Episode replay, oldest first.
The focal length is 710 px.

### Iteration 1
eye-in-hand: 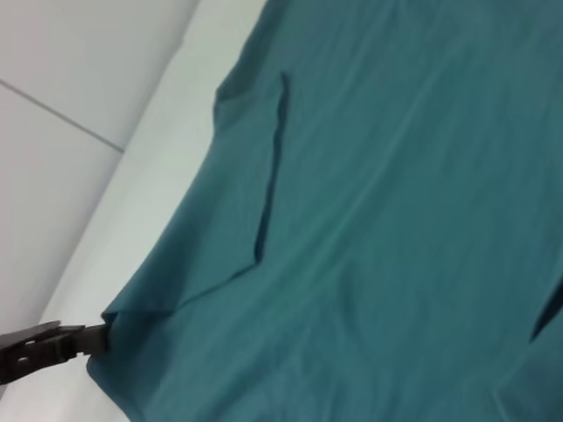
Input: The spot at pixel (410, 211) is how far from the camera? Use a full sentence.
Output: The z-distance from the camera to the spot at pixel (410, 211) is 36.2 cm.

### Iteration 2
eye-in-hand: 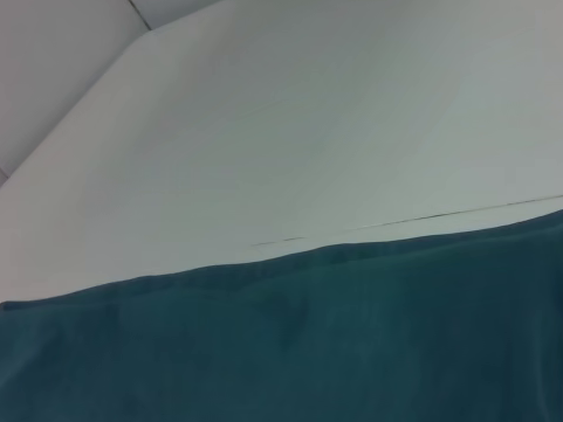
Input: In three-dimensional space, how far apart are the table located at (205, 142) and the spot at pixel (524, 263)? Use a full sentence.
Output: Measured in 3D, the distance from the table located at (205, 142) to the spot at pixel (524, 263) is 43.9 cm.
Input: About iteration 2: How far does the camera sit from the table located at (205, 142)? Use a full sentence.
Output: Measured from the camera, the table located at (205, 142) is 74.3 cm away.
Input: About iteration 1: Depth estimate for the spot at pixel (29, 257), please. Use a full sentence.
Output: The range from the camera to the spot at pixel (29, 257) is 92.2 cm.
